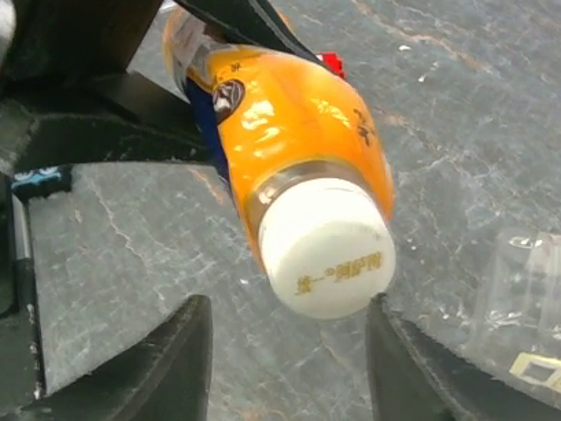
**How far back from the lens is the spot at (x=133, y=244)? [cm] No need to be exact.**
49

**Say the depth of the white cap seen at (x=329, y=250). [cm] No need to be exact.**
13

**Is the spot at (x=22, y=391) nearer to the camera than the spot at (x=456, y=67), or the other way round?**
spot at (x=22, y=391)

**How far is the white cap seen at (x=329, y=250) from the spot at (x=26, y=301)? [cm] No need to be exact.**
41

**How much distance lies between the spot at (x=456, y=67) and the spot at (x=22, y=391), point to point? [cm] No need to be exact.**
46

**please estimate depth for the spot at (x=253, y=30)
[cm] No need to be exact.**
19

